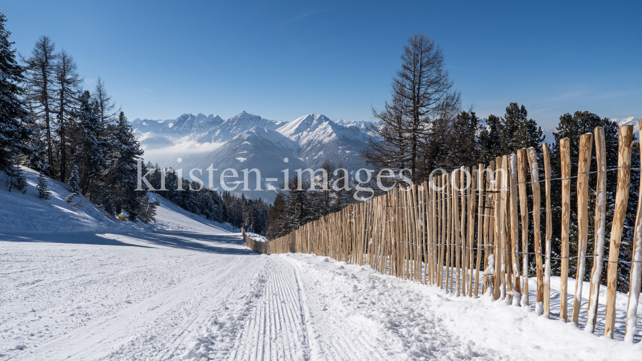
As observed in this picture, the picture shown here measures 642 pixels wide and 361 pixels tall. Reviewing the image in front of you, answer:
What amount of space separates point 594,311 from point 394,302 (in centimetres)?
212

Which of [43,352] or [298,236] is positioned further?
[298,236]

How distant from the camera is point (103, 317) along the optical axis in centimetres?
323

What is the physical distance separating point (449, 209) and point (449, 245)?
54 cm

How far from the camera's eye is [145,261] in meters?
7.80

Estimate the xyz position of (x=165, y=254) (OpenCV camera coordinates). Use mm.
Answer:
(-5504, 2633, 10477)

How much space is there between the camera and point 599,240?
8.09ft

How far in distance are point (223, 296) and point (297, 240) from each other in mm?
10892

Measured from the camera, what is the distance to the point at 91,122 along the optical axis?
25.8 meters

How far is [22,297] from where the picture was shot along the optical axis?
369cm

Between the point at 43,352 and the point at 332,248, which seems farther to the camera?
the point at 332,248

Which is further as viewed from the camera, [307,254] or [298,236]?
[298,236]

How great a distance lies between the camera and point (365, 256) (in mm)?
7180

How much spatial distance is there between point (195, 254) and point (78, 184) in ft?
56.0

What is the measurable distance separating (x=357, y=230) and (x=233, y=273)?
10.3 ft

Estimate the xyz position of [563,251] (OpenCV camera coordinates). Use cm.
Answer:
(222, 65, 271)

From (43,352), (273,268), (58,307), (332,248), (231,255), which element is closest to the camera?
(43,352)

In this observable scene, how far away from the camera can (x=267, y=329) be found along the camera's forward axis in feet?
10.1

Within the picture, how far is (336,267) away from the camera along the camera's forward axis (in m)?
7.05

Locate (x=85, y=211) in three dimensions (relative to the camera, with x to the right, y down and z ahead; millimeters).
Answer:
(-15211, 2034, 19156)

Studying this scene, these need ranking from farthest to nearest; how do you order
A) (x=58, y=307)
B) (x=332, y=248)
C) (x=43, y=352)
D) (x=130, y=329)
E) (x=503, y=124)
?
(x=503, y=124), (x=332, y=248), (x=58, y=307), (x=130, y=329), (x=43, y=352)

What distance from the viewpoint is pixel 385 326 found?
10.2ft

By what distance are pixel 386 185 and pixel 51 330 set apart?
1191 centimetres
